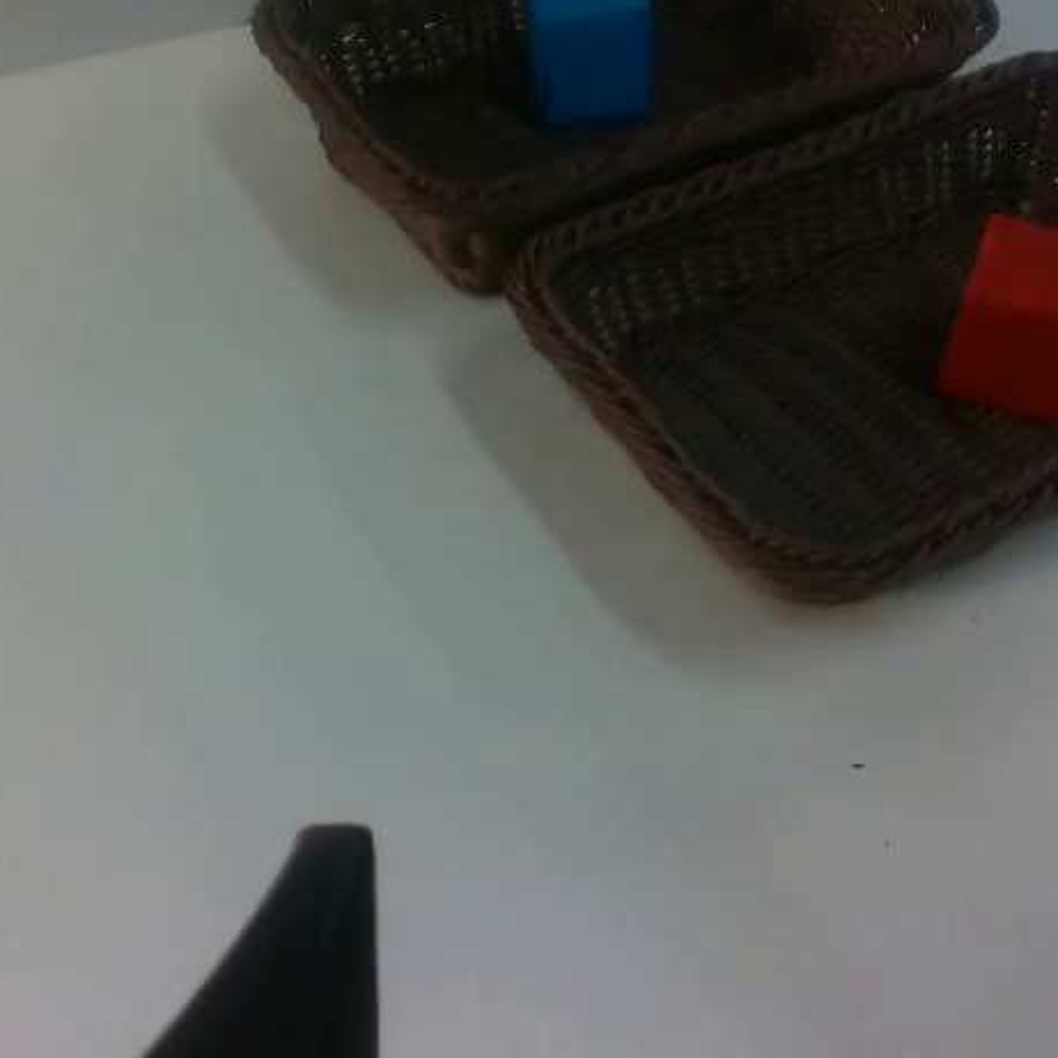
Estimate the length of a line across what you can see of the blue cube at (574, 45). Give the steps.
Physical size: about 5.4 cm
Endpoints: (528, 48), (650, 42)
Size in the image = sqrt((650 - 528)^2 + (48 - 42)^2) = 122 px
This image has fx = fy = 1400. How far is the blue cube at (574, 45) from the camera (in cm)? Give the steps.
Depth = focal length * physical size / size in the image = 1400 * 5.4 / 122 = 62.0 cm
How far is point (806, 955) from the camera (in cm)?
41.2
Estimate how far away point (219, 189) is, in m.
0.660
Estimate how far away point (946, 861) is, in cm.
43.0
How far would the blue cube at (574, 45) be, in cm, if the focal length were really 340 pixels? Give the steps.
Depth = focal length * physical size / size in the image = 340 * 5.4 / 122 = 15.0 cm
